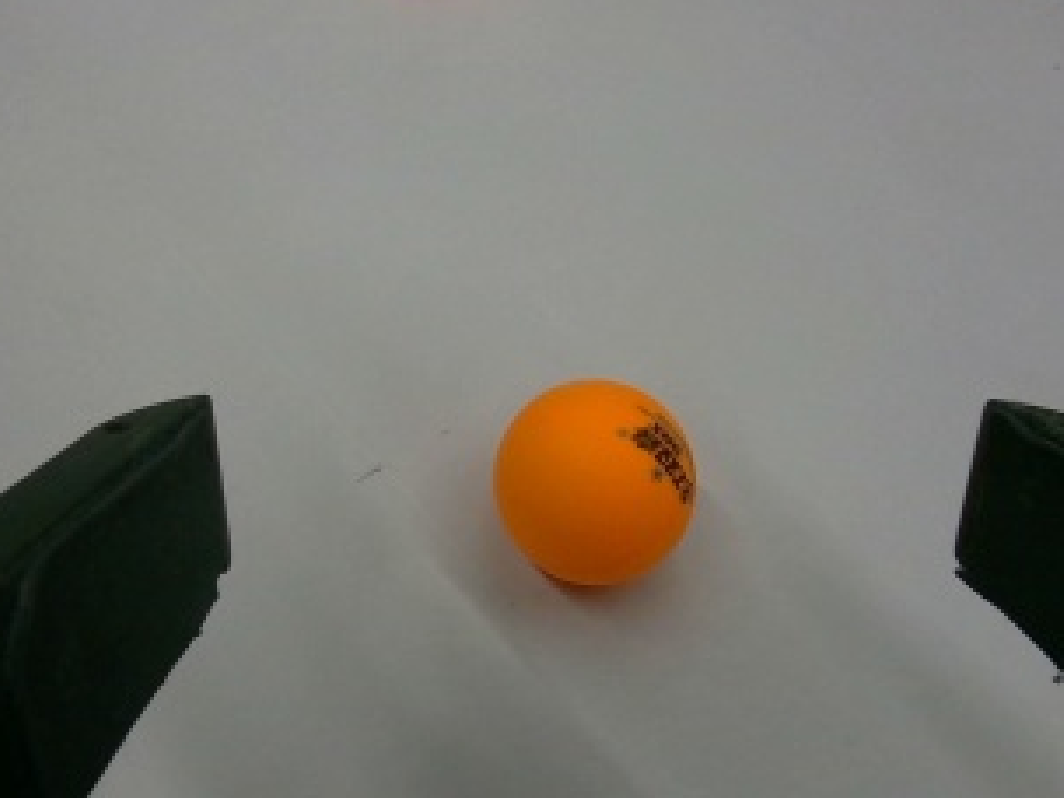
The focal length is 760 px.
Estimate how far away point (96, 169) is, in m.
0.210
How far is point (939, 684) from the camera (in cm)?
15.8
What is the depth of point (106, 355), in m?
0.177
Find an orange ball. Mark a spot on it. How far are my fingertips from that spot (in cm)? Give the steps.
Where the fingertips would meet: at (587, 421), depth ≈ 11.2 cm
Orange ball: at (596, 474), depth ≈ 13.4 cm
Forward = object depth - fingertip depth = 13.4 - 11.2 = 2.2 cm
Right of the fingertips ≈ 0.3 cm
Down from the fingertips ≈ 1.1 cm
Straight-line distance = sqrt(forward^2 + right^2 + down^2) = sqrt(2.2^2 + 0.3^2 + 1.1^2) = 2.5 cm
